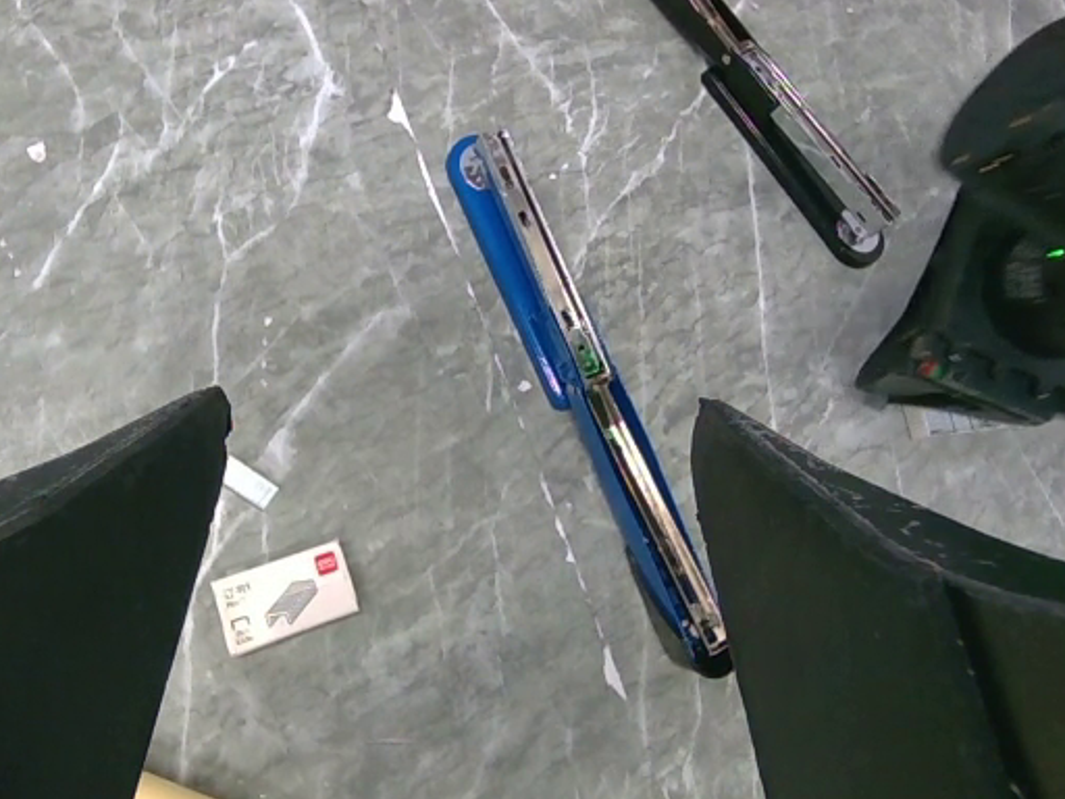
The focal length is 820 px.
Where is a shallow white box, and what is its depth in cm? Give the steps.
Position in the image: (273, 602)
Edges: (220, 620), (350, 576)
Apparent size = √((350 - 220)² + (620 - 576)²) = 137 px
True size ≈ 5.4 cm
Distance = focal length × true size / apparent size = 820 × 5.4 / 137 = 32.3 cm
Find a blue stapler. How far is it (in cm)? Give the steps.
Position in the image: (564, 344)
Edges: (468, 136), (716, 675)
Apparent size = √((716 - 468)² + (675 - 136)²) = 593 px
True size ≈ 28.8 cm
Distance = focal length × true size / apparent size = 820 × 28.8 / 593 = 39.8 cm
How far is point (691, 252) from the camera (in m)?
0.459
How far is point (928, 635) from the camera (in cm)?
6.9
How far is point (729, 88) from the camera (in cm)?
49.1
